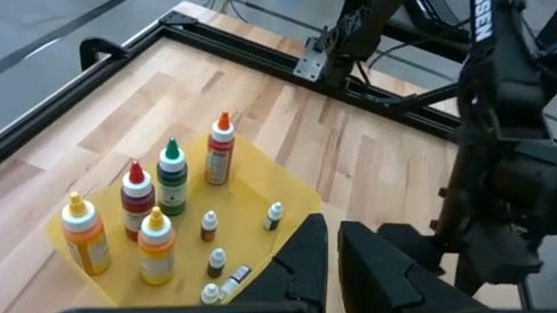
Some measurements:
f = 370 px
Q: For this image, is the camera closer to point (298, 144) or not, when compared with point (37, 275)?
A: Nope
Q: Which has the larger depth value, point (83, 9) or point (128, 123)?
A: Point (83, 9)
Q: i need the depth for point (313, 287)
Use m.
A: 0.063 metres
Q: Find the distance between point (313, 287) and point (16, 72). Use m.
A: 2.256 metres
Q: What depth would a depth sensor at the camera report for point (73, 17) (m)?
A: 2.304 metres
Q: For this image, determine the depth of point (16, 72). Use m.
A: 1.873 metres
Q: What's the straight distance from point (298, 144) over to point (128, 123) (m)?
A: 0.271 metres
